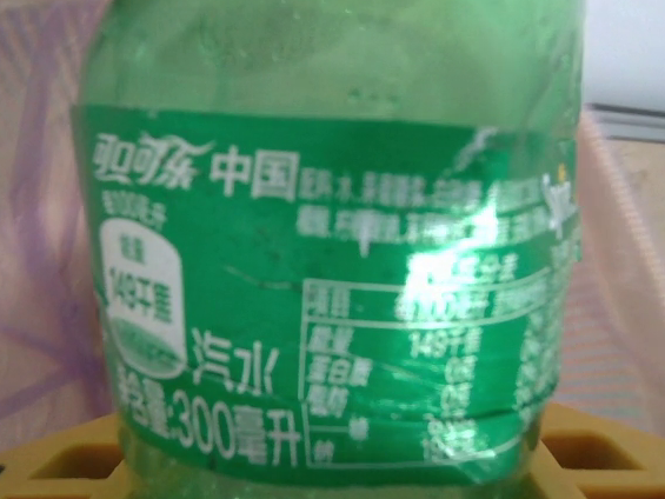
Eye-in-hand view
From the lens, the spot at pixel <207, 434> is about 2.0 inches away.
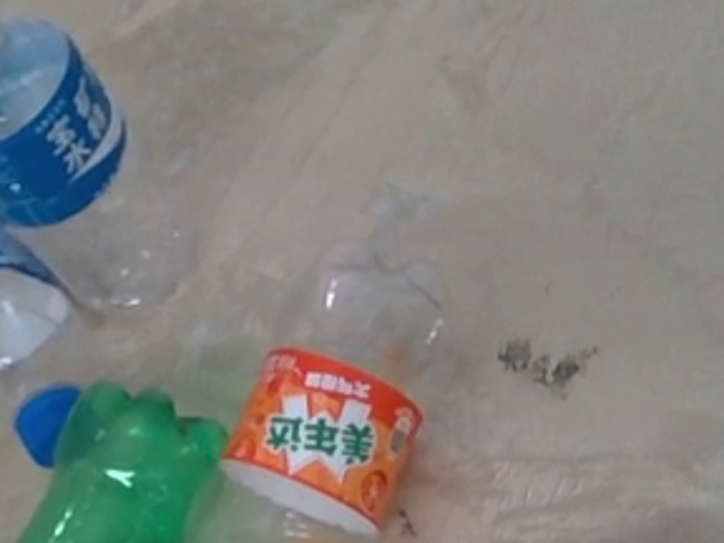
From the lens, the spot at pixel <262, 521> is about 12.0 inches away.
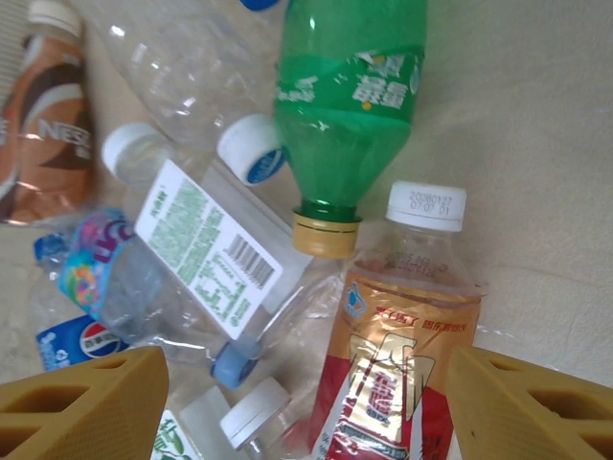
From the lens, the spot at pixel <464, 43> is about 6.7 inches away.
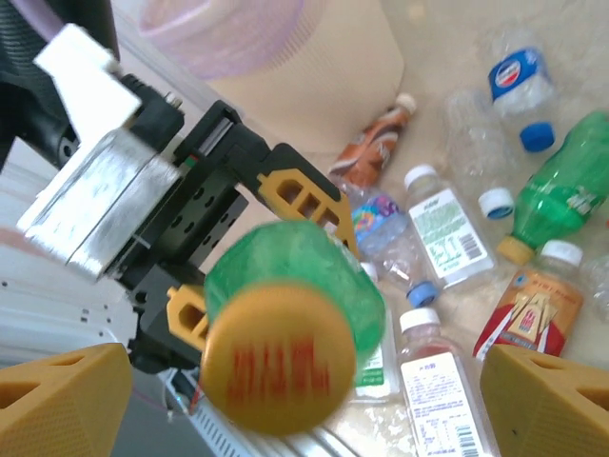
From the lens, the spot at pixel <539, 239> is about 13.8 inches away.
